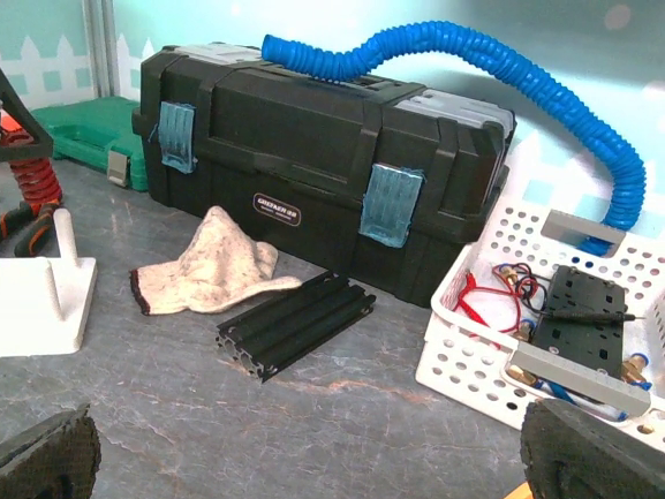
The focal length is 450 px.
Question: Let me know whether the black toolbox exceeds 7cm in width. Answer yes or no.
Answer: yes

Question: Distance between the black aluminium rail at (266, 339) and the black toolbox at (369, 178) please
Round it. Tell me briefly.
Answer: Looks like 17cm.

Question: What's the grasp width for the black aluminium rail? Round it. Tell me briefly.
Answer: 6cm, roughly.

